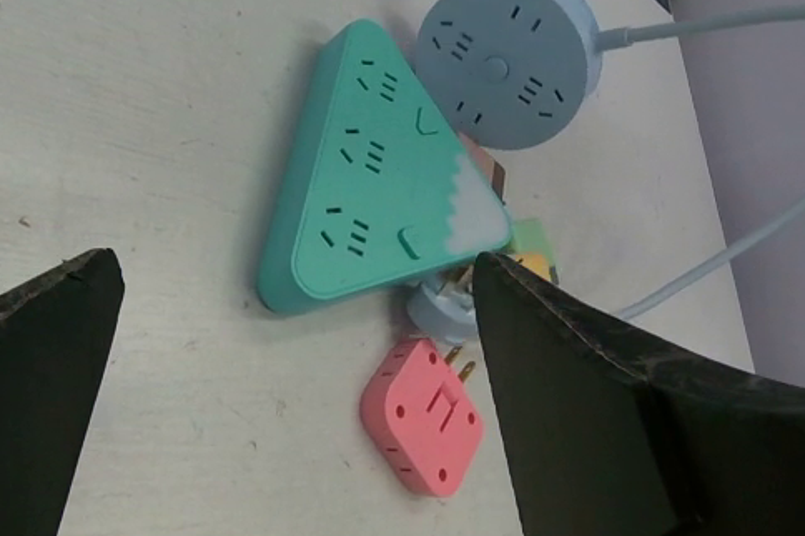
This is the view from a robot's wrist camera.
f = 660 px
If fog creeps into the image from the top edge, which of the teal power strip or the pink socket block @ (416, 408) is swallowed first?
the teal power strip
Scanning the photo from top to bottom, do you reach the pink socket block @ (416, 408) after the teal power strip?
yes
